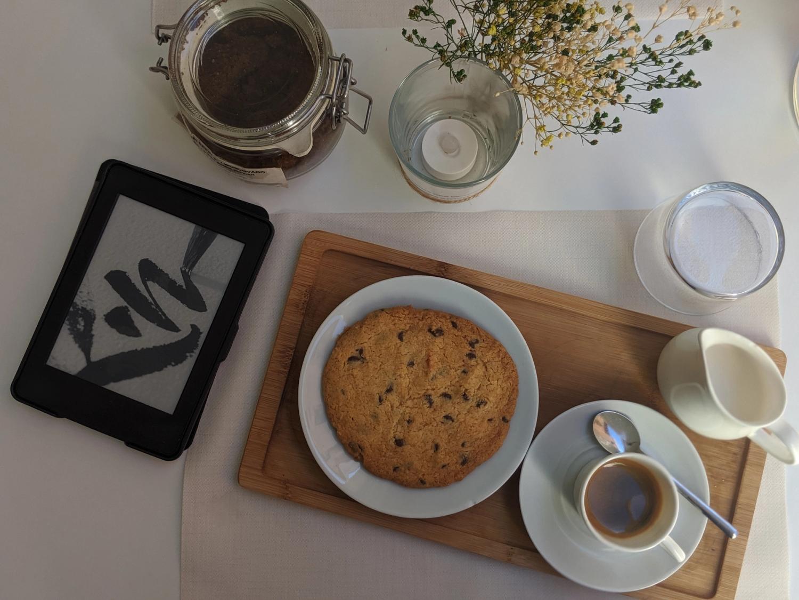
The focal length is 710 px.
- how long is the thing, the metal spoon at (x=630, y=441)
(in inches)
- It comes to about 4.7 in.
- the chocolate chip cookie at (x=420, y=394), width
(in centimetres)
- I'd say 12.3 cm.
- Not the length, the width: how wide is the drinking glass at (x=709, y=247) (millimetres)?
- About 83 mm across.
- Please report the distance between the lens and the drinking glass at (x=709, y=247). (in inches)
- About 19.6 in.
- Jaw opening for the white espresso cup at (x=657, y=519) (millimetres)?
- Probably around 58 mm.
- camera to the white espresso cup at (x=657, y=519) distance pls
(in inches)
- It's roughly 17.2 in from the lens.
